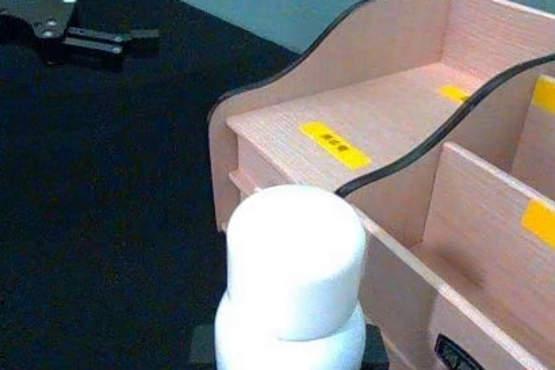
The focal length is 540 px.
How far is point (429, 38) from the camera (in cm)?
36.6
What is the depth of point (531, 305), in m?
0.227
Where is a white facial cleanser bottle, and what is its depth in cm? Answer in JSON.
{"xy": [290, 321], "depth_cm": 12.1}
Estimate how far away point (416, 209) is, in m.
0.262
